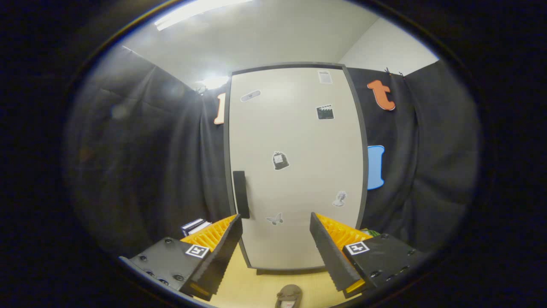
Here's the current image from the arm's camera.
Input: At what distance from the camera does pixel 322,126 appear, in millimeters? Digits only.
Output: 319
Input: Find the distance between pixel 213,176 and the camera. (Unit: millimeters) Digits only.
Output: 890
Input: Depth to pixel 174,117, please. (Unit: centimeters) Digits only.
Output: 70.3
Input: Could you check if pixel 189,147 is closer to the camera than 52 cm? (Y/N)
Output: N.
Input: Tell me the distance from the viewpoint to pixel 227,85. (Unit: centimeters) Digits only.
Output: 34.9
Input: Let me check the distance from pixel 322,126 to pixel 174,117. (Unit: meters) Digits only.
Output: 0.909
